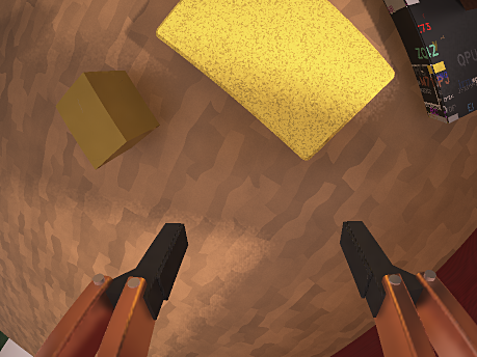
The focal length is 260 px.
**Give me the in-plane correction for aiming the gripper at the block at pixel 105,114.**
3.2 inches to the left; 2.2 inches up

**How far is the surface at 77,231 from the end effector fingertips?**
approx. 7.8 inches

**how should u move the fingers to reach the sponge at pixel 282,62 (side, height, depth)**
0.4 inches to the right; 3.0 inches up; 1.2 inches forward

